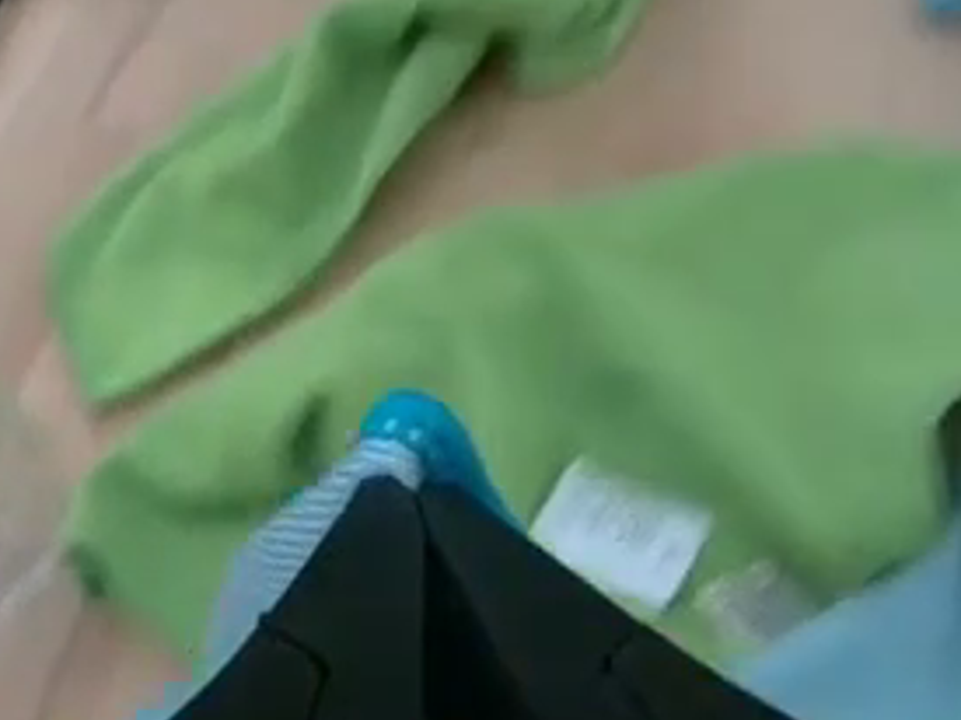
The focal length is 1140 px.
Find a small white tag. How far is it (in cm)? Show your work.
Location: (627, 536)
Endpoints: (550, 499), (687, 568)
Span in the image = √((687 - 550)² + (568 - 499)²) = 153 px
Real span ≈ 4.6 cm
Distance from the camera = focal length × real span / span in the image = 1140 × 4.6 / 153 = 34.3 cm
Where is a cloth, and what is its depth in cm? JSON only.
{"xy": [207, 232], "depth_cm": 48.0}
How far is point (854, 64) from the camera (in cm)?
43.2
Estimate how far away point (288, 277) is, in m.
0.458
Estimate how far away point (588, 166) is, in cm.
44.9
